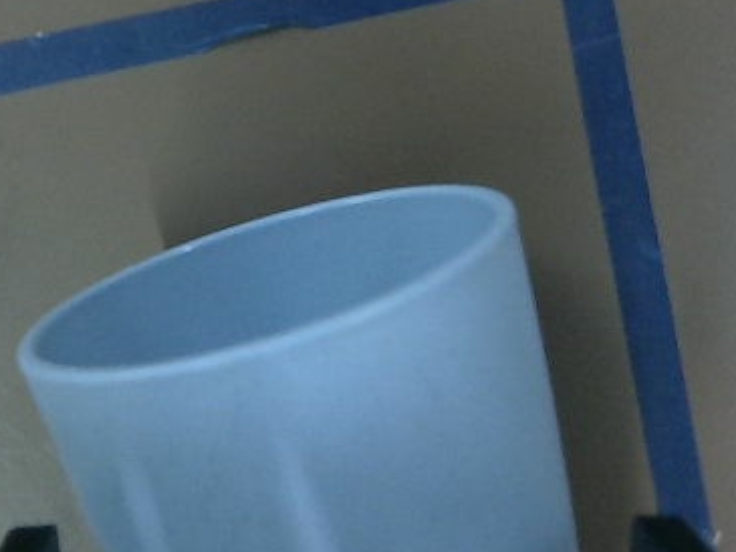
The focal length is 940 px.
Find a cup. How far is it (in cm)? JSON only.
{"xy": [299, 416], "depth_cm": 11.6}
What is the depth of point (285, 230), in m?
0.18
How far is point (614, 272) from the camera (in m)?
0.19
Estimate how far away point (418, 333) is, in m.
0.12
